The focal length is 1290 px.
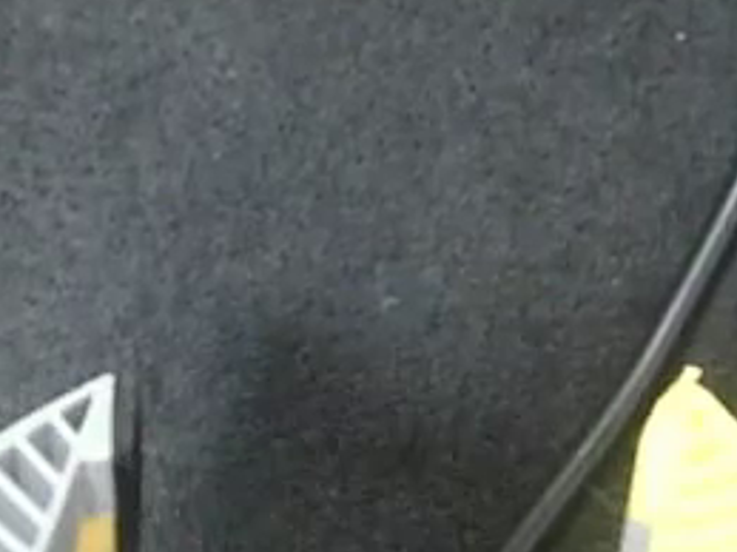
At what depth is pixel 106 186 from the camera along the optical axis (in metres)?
0.140

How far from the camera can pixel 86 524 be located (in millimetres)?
109

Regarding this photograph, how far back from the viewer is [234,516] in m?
0.143

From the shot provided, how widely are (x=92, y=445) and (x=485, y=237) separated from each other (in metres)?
0.051

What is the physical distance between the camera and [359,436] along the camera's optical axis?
0.468 ft

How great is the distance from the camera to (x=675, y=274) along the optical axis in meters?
0.142

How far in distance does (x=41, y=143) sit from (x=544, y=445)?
0.064 m

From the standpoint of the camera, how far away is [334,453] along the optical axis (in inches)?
5.62

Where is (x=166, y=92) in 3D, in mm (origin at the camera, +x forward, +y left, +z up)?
(140, 22, 20)

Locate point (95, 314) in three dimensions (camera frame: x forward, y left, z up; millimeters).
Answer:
(141, 30, -4)

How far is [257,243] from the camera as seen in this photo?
141 millimetres

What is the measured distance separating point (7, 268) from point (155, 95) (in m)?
0.026

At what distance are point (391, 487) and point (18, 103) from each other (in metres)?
0.059

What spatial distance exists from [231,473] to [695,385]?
50 millimetres

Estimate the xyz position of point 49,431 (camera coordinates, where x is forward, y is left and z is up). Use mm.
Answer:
(114, 28, -14)

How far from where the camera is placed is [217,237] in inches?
5.55

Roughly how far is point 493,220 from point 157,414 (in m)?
0.042

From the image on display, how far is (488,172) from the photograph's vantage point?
0.141 meters
